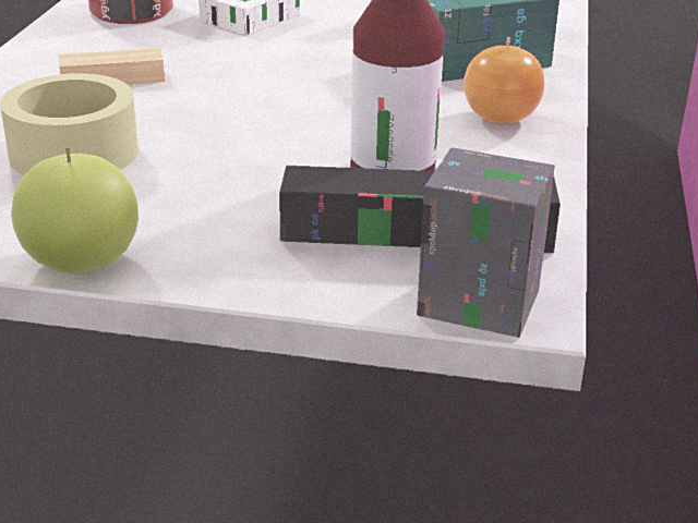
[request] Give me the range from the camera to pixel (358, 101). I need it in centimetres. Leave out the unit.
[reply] 82.6
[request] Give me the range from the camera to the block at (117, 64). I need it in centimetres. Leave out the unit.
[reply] 100.5
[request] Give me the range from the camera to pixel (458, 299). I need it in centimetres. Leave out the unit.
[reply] 68.5
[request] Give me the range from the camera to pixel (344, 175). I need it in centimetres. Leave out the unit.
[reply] 77.9
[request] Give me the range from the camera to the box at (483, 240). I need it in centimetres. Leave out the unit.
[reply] 65.8
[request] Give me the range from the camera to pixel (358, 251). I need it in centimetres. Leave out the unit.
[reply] 77.0
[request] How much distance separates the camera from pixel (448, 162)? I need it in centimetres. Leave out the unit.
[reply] 68.0
